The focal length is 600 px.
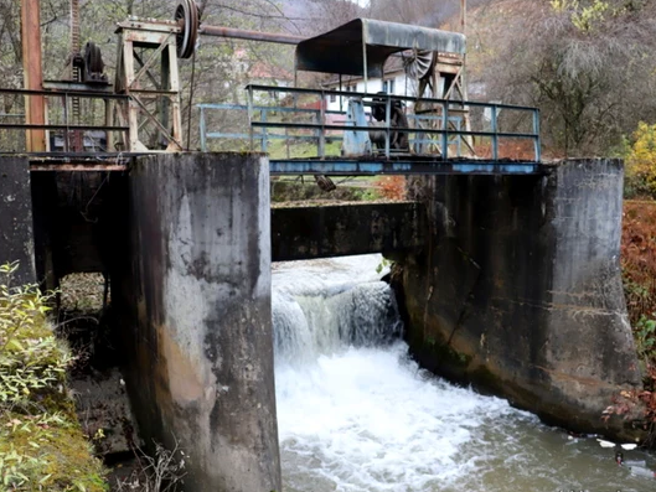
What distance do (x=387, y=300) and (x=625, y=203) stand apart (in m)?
7.33

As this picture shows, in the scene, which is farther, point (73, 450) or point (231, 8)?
point (231, 8)

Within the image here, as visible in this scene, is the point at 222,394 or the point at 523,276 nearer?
the point at 222,394

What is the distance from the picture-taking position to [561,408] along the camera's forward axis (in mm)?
9827

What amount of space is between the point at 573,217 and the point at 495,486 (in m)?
4.37

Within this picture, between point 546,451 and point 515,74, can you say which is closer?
point 546,451

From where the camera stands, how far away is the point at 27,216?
6537mm

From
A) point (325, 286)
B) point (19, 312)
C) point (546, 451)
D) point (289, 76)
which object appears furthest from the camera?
point (289, 76)

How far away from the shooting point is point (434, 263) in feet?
40.4

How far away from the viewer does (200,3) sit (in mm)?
15054

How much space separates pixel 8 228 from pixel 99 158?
61.5 inches

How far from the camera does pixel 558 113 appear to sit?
2045 centimetres

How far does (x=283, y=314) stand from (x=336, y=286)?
166 cm

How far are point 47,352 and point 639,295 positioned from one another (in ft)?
35.5

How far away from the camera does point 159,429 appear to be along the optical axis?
7.57 m

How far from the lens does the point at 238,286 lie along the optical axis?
6.62 m

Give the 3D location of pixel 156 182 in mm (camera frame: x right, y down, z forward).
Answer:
(-2015, -744, 6978)

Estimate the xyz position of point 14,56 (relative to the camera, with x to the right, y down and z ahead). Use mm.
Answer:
(-8488, -5131, 15992)

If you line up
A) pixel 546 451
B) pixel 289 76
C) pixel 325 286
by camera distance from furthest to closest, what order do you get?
pixel 289 76 → pixel 325 286 → pixel 546 451

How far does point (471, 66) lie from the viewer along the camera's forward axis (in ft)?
89.7

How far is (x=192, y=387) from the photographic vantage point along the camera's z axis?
6717mm

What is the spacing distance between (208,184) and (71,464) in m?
3.41

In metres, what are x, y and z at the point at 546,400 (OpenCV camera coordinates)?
(3.64, 2.59, 10.00)
